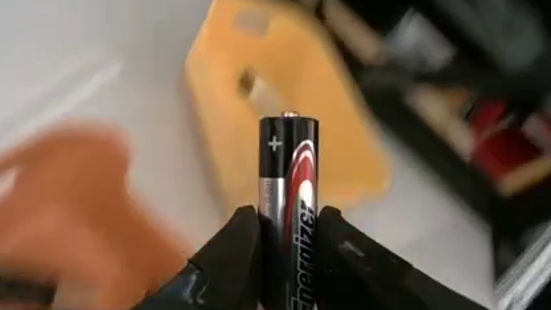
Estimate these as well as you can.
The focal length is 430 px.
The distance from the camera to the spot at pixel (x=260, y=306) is 92 mm.
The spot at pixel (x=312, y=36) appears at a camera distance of 327 mm.
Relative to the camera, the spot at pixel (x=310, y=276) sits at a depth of 94 mm.
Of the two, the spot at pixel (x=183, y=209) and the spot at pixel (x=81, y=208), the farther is the spot at pixel (x=183, y=209).
